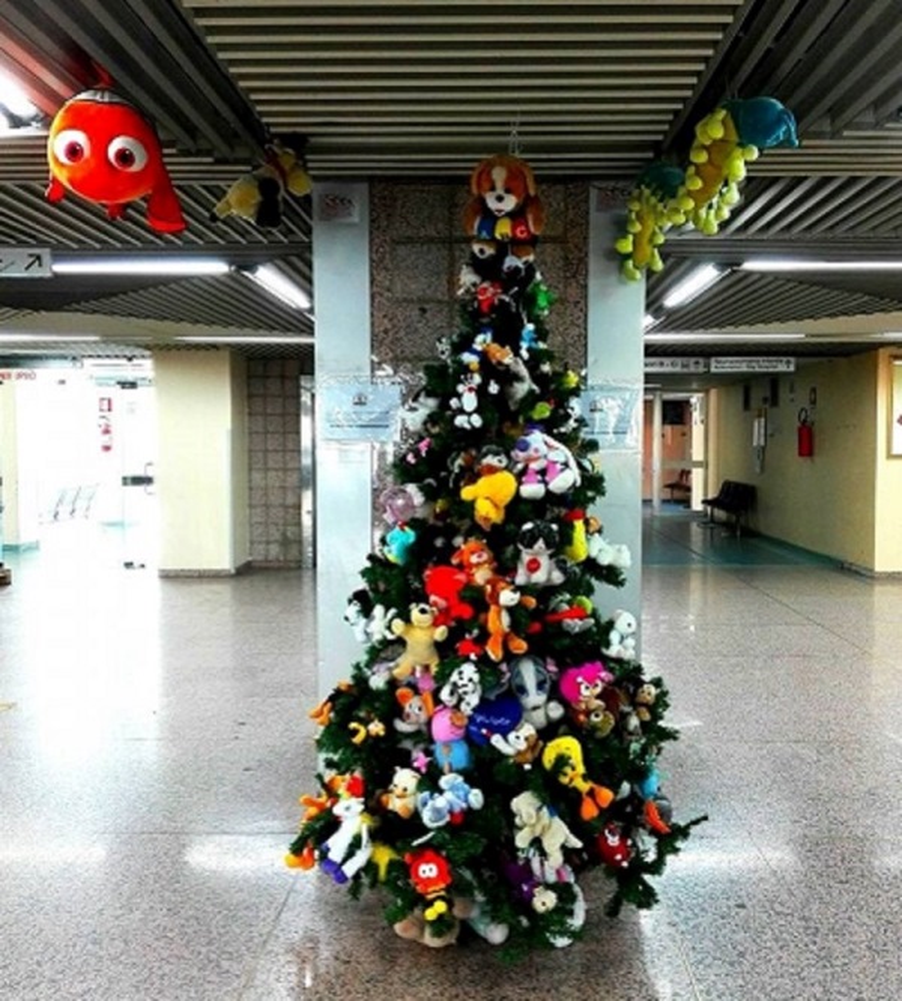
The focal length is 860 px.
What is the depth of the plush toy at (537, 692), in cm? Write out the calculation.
Edge pixels: (523, 656), (546, 726)
Real size ≈ 20.8 cm
Size in the image = √((546 - 523)² + (726 - 656)²) = 74 px
Distance from the camera = focal length × real size / size in the image = 860 × 20.8 / 74 = 241.7 cm
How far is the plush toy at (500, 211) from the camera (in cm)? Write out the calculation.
Edge pixels: (516, 156), (516, 256)
Real size ≈ 31.7 cm
Size in the image = 256 - 156 = 100 px
Distance from the camera = focal length × real size / size in the image = 860 × 31.7 / 100 = 272.6 cm
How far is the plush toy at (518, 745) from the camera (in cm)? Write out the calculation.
Edge pixels: (494, 748), (535, 730)
Real size ≈ 12.4 cm
Size in the image = √((535 - 494)² + (748 - 730)²) = 45 px
Distance from the camera = focal length × real size / size in the image = 860 × 12.4 / 45 = 237.0 cm
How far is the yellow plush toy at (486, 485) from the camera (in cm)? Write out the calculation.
Edge pixels: (507, 460), (474, 517)
Real size ≈ 18.6 cm
Size in the image = √((507 - 474)² + (517 - 460)²) = 66 px
Distance from the camera = focal length × real size / size in the image = 860 × 18.6 / 66 = 242.4 cm
